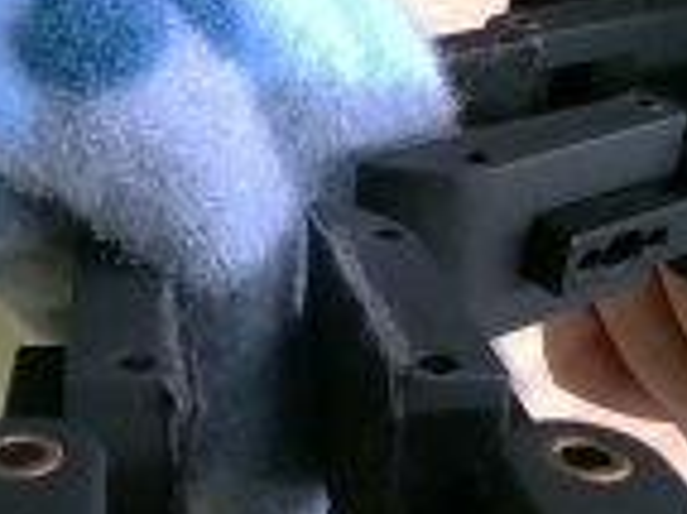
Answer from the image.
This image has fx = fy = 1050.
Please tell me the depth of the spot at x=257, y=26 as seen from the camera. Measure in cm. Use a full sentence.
The spot at x=257, y=26 is at a depth of 9.8 cm.

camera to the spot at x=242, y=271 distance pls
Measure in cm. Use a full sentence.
The camera is separated from the spot at x=242, y=271 by 8.8 cm.

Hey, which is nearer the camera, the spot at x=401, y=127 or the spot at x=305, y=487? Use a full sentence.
Measured from the camera, the closer of the spot at x=401, y=127 and the spot at x=305, y=487 is the spot at x=305, y=487.

